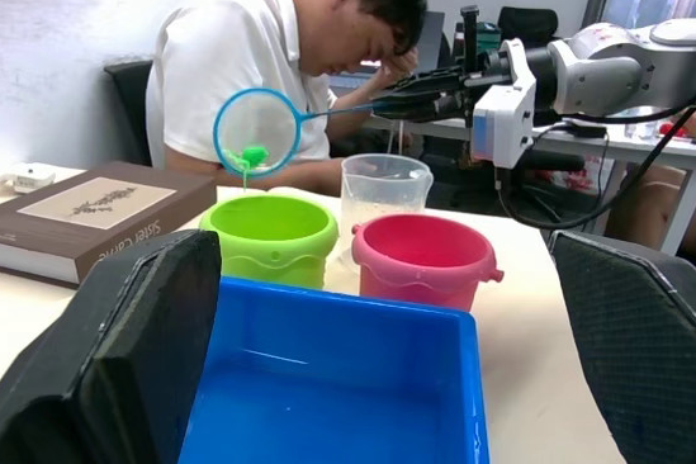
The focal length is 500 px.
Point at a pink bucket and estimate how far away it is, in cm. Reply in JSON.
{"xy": [421, 245], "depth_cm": 42.7}
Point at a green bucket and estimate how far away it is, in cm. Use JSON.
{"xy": [285, 249], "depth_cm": 36.6}
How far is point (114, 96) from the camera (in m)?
0.923
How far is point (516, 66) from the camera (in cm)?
33.9
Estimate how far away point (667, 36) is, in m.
0.345
